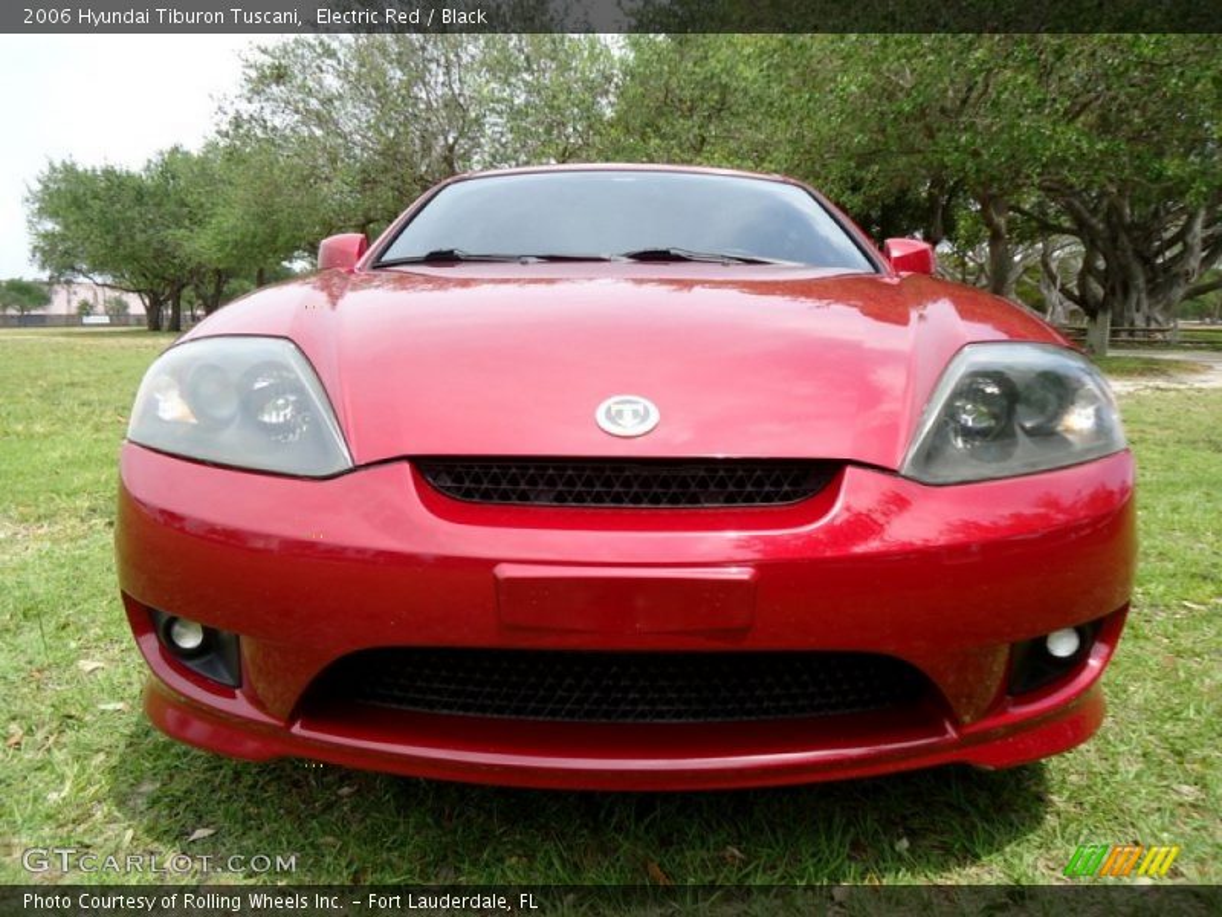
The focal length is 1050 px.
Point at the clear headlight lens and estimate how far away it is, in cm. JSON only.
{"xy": [1013, 414], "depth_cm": 177.8}
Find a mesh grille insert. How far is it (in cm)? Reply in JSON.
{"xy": [623, 685], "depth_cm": 173.1}
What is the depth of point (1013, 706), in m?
1.716
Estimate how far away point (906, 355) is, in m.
1.844
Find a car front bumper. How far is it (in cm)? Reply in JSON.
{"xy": [628, 596], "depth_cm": 153.7}
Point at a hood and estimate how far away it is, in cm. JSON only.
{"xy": [630, 344], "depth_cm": 183.7}
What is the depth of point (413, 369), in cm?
180.2
